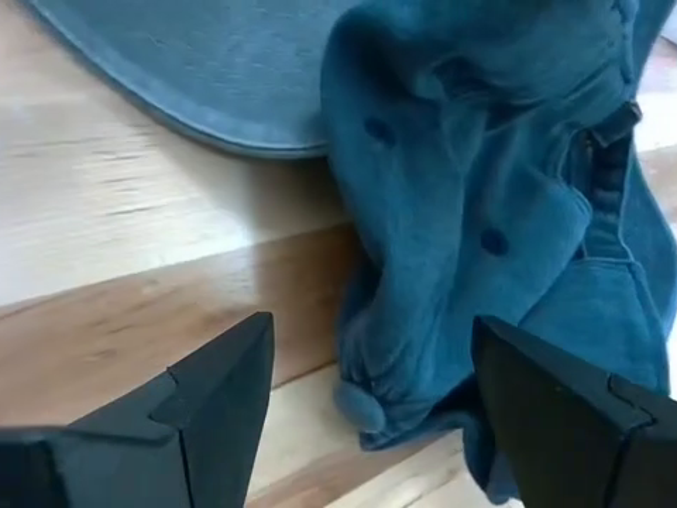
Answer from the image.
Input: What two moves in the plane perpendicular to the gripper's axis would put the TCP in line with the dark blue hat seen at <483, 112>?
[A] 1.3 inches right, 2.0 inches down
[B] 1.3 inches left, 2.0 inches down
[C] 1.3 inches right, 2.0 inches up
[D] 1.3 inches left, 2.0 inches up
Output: C
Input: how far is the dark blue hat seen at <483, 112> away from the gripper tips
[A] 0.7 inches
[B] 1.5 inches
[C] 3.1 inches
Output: C
